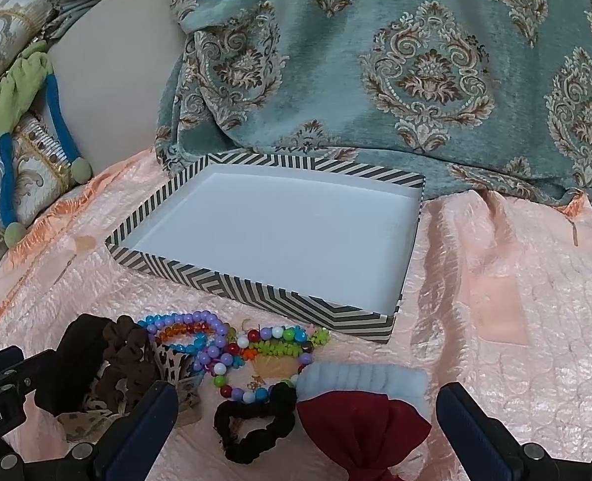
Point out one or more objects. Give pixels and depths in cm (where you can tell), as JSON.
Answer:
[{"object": "teal blanket", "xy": [398, 44], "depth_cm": 38.7}, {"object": "black scrunchie", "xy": [255, 423]}, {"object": "pale blue band", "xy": [364, 379]}, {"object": "red bow", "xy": [364, 477], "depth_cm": 11.6}]

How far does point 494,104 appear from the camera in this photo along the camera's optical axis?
1.182 ft

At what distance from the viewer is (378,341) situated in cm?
22.3

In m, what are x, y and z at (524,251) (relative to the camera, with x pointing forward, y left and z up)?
(0.279, -0.259, 0.001)

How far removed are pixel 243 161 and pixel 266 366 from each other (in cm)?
32.6

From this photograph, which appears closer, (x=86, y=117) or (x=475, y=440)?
(x=475, y=440)

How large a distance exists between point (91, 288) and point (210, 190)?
8.72 inches

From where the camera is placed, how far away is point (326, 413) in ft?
0.443

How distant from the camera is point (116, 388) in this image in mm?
185

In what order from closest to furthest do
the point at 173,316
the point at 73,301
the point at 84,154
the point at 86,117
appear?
the point at 173,316, the point at 73,301, the point at 86,117, the point at 84,154

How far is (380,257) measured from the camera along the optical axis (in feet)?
0.980

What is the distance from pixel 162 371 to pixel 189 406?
0.110ft

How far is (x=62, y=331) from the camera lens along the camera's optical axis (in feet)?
0.833

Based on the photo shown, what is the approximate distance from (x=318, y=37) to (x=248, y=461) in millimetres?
531

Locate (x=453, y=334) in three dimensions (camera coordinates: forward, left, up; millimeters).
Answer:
(198, -117, -66)

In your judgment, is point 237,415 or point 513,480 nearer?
point 513,480

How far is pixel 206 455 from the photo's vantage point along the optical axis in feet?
0.524

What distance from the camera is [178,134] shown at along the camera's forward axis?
1.643 feet
